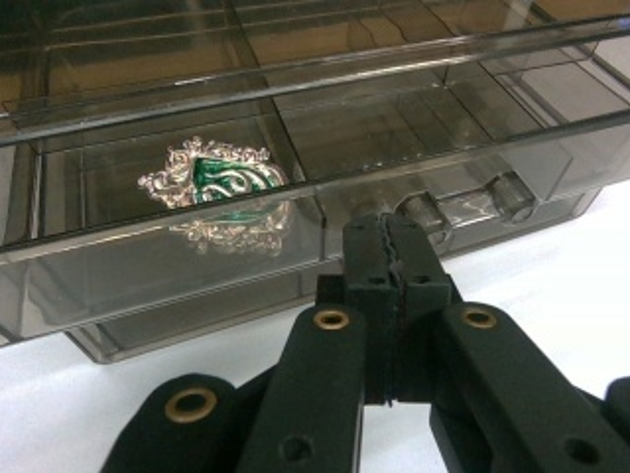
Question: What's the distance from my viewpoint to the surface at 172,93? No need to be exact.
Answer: ~9 centimetres.

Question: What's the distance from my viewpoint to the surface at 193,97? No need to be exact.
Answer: ~9 centimetres.

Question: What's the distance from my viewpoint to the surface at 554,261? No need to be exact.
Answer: ~20 centimetres.

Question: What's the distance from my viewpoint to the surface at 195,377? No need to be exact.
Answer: ~7 centimetres.

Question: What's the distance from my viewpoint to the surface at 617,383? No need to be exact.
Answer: ~6 centimetres.

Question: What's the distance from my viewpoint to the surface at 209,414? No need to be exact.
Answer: ~6 centimetres.

